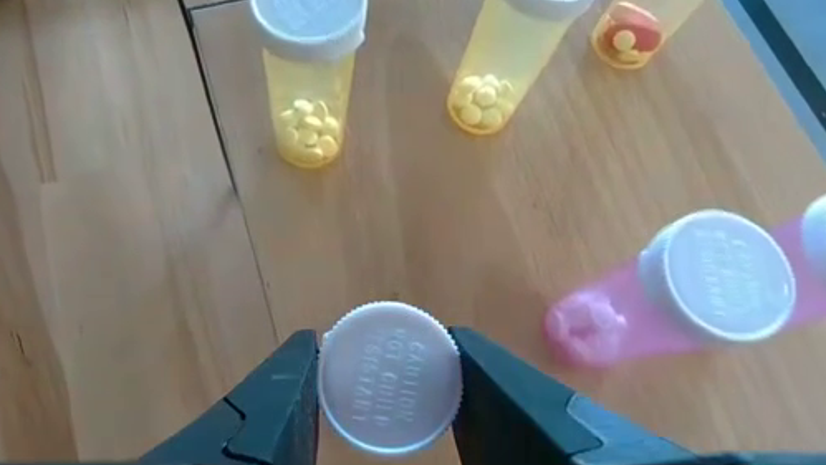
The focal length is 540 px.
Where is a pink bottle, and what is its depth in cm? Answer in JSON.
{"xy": [691, 293], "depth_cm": 10.0}
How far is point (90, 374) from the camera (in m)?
0.289
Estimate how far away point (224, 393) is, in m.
0.291
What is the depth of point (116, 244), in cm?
31.3
